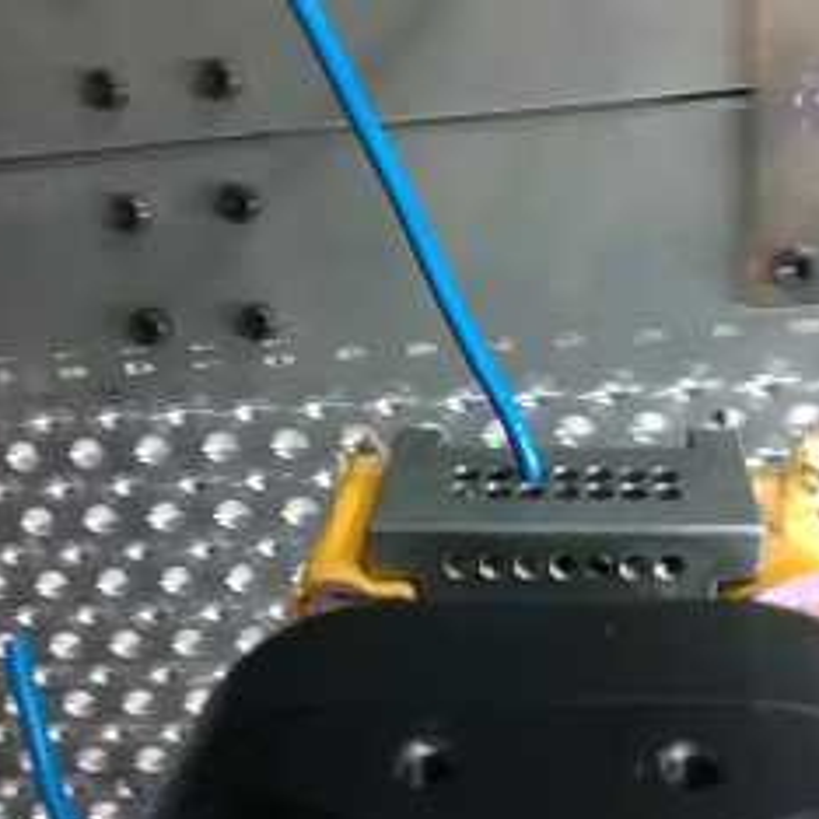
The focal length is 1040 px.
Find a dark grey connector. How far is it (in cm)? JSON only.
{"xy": [554, 502], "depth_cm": 12.1}
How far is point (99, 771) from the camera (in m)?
0.333
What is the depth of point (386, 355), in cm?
28.0
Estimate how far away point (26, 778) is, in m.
0.338
